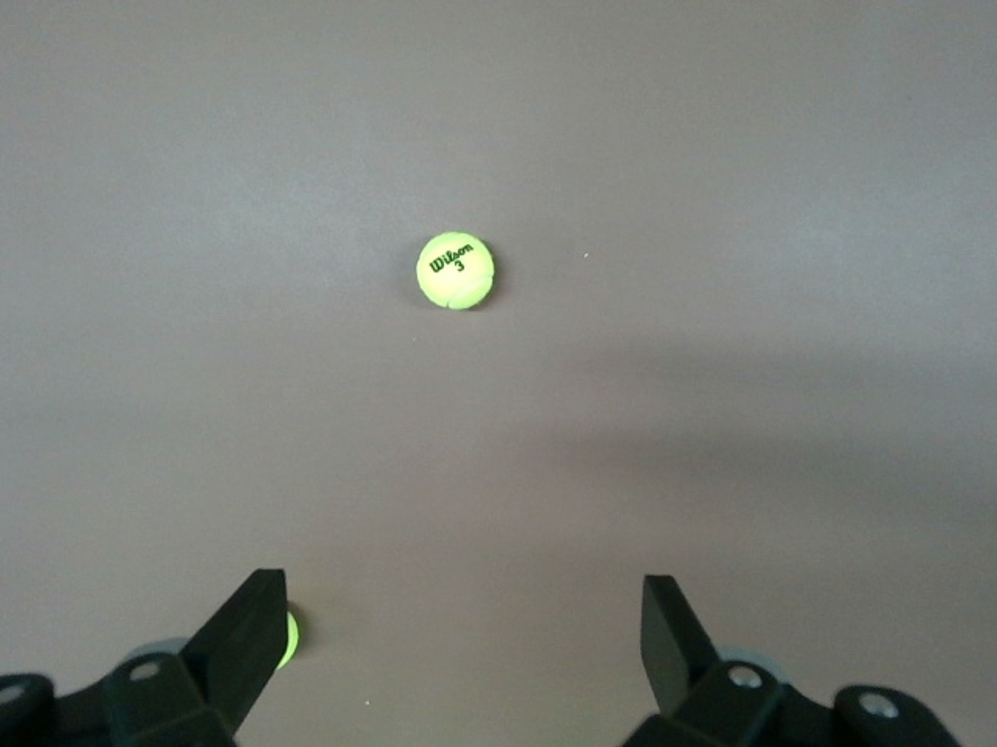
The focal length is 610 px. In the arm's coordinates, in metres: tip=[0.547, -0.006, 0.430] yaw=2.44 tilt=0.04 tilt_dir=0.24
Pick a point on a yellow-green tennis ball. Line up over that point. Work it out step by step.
Yellow-green tennis ball: pixel (455, 268)
Where the gripper would land: (504, 389)
Gap right in the image ≈ -0.037 m
Gap up in the image ≈ 0.114 m
Image right, in the arm's axes = (cos(yaw), sin(yaw)) = (cos(2.44), sin(2.44)) = (-0.764, 0.645)
Image up, in the arm's axes = (-sin(yaw), cos(yaw)) = (-0.645, -0.764)
Move = gap right · image right + gap up · image up = -0.037 · (-0.764, 0.645) + 0.114 · (-0.645, -0.764) = (-0.045, -0.111) m
Target = tip + move = (0.547, -0.006) + (-0.045, -0.111) = (0.502, -0.117) m
Distance to move = √((-0.045)² + (-0.111)²) = 0.120 m
Lined up already (within 0.02 m)? 0.120 ≥ 0.02, so no
